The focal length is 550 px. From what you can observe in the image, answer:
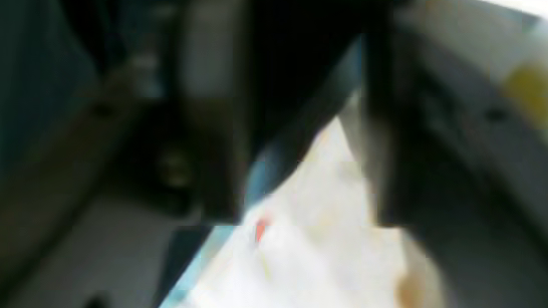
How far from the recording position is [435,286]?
124 millimetres

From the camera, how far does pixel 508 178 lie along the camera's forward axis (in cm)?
6.7

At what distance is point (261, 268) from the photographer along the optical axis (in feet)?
0.533

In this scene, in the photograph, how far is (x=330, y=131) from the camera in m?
0.132

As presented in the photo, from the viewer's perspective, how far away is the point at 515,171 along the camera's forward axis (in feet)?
0.224

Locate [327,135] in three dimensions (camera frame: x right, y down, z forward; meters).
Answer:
(0.013, -0.005, 0.134)

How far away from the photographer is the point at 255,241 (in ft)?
0.532

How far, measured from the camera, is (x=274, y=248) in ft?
0.517

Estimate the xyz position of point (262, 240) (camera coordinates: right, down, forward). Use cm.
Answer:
(-0.3, 2.4, 16.0)

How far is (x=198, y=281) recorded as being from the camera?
185 mm

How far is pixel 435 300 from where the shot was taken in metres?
0.124
